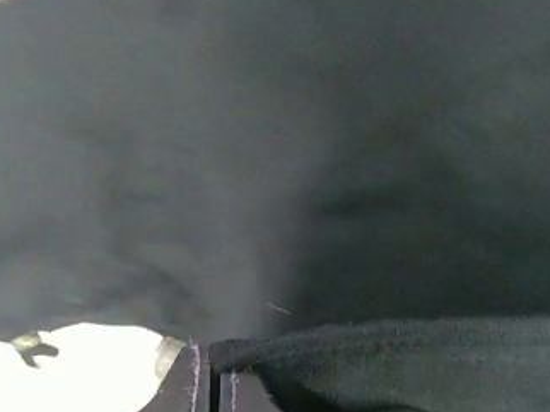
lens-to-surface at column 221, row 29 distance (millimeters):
184
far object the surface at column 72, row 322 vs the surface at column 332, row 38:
surface at column 72, row 322
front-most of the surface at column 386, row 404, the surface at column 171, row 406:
surface at column 171, row 406
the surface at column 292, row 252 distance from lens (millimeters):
185
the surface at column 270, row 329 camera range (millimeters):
192
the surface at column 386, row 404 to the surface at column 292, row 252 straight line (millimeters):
48
